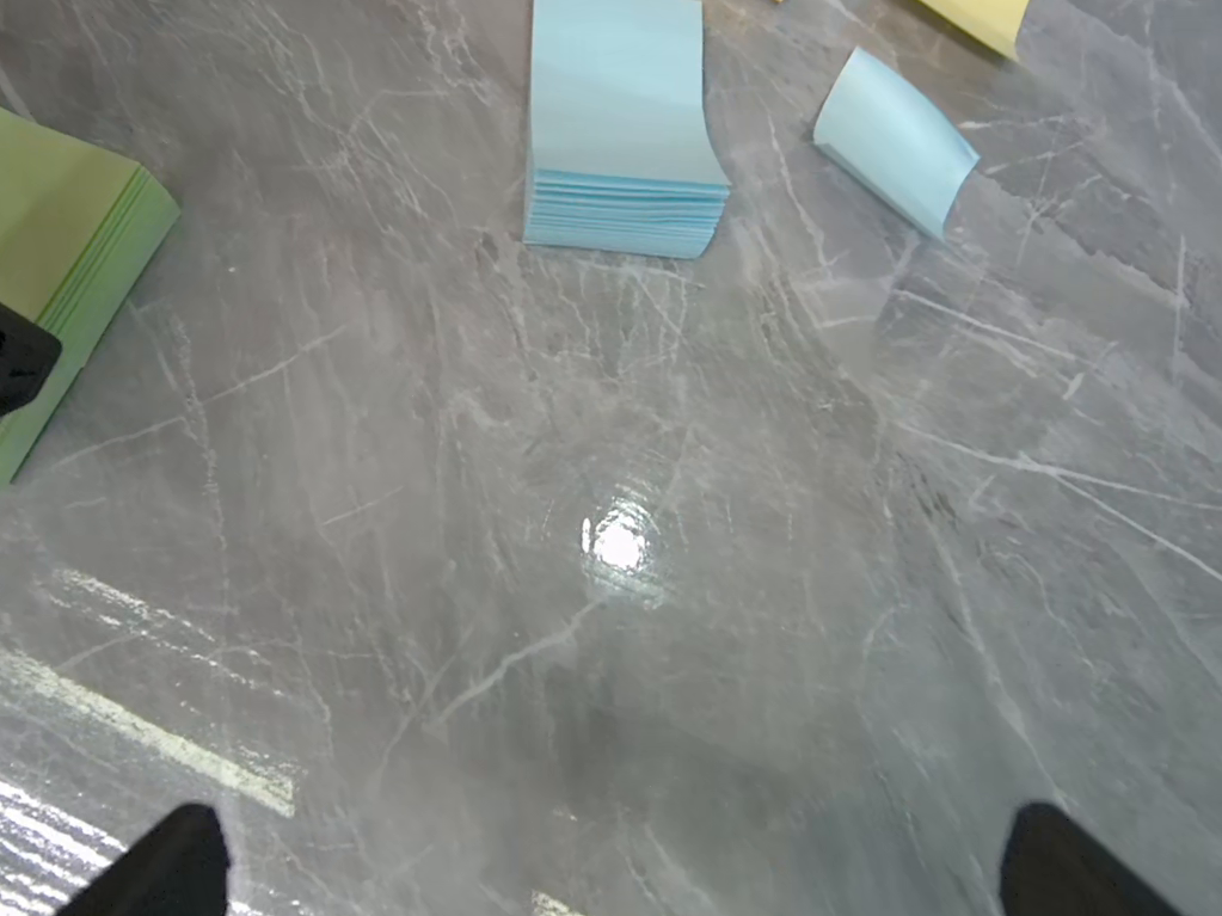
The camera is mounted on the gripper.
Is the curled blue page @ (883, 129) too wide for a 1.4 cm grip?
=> Yes
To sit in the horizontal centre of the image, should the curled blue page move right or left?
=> Left
